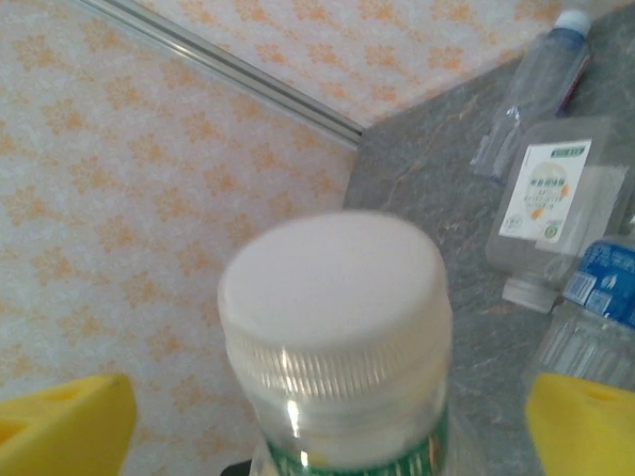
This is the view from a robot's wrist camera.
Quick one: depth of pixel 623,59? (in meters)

0.37 m

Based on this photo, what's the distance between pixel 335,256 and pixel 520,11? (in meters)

0.52 m

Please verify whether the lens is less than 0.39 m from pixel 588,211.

yep

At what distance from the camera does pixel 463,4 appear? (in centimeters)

47 cm

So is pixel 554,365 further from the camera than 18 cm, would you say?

yep

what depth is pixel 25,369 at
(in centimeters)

58 cm

